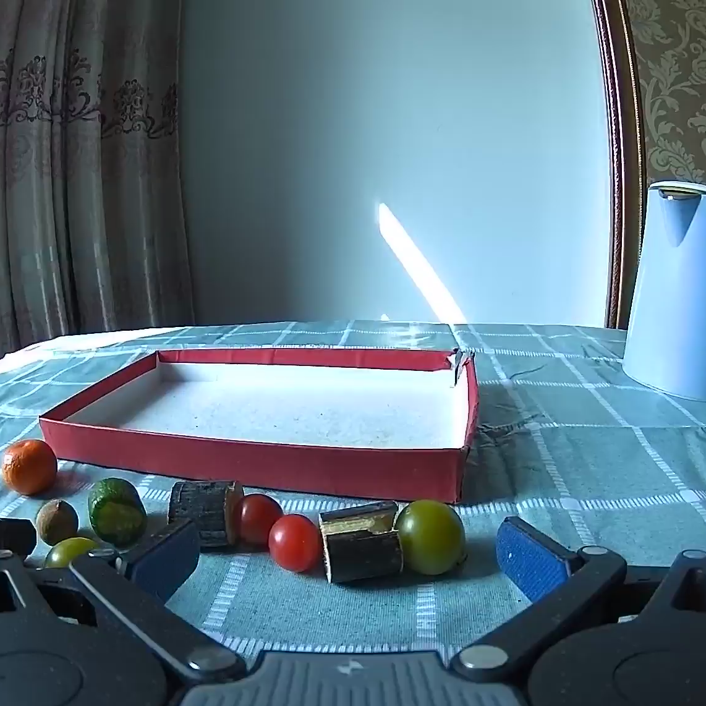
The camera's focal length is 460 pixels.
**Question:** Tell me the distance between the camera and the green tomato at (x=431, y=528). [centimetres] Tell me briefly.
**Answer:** Roughly 19.5 cm.

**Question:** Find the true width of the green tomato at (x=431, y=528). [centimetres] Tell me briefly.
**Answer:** Something like 2.9 cm.

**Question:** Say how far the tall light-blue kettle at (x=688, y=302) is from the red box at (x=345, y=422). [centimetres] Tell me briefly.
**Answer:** 37.0 cm or so.

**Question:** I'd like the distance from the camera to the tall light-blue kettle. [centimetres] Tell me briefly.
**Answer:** Close to 37.0 cm.

